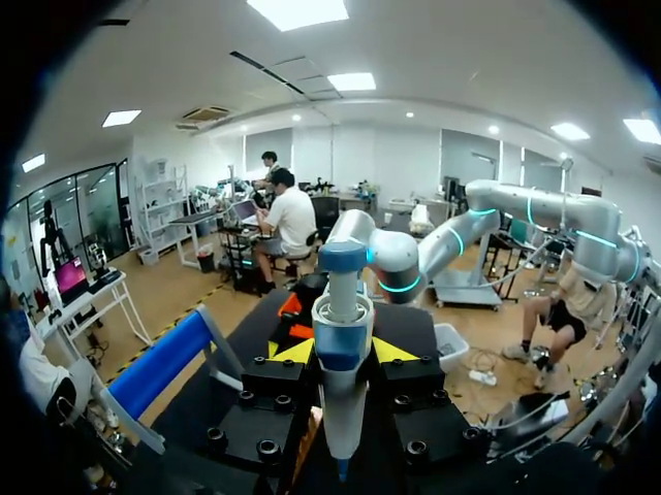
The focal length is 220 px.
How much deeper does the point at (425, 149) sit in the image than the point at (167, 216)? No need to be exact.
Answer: Approximately 98 centimeters.
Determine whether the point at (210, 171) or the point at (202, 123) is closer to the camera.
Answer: The point at (202, 123) sits closer.
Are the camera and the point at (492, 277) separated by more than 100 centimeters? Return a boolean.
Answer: true
